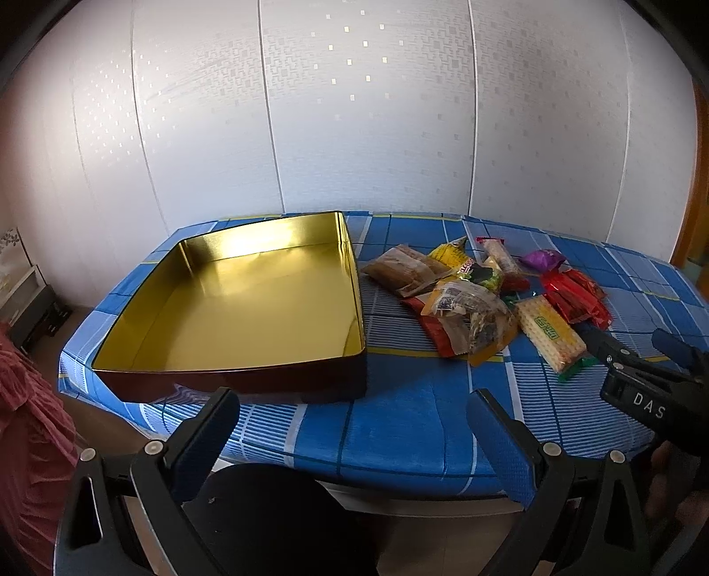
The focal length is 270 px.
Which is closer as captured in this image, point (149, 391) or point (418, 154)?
point (149, 391)

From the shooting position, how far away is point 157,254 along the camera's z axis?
471mm

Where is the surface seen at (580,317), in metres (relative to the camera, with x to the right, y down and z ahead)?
(0.250, 0.009, 0.221)

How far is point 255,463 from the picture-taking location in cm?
17.6

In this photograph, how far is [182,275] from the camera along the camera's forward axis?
37.2 cm

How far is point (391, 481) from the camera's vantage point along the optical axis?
0.156 metres

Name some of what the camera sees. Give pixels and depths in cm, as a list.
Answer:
- cracker pack (550,332): 21.1 cm
- gold-lined tin box (248,310): 29.7 cm

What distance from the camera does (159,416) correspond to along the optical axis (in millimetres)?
195

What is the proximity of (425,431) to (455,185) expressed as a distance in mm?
456

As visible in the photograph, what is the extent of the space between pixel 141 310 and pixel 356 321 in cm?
26.8

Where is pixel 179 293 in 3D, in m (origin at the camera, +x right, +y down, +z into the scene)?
(-0.252, -0.023, 0.340)

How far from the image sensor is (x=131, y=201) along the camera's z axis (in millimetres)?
565

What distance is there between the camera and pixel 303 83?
36.8cm

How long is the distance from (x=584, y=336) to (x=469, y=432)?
7.62 inches

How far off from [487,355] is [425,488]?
128mm

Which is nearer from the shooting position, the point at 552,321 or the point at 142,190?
the point at 552,321

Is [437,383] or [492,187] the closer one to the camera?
[437,383]

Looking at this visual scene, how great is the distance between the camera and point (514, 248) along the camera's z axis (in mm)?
371
